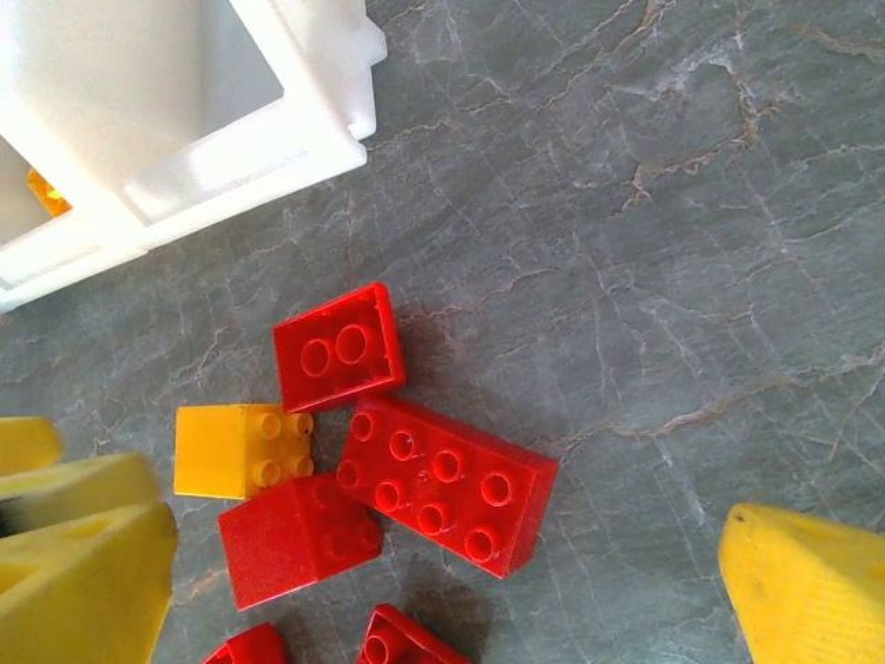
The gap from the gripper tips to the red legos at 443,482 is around 62 mm.
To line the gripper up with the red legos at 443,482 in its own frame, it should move 2 mm to the left and 35 mm down.
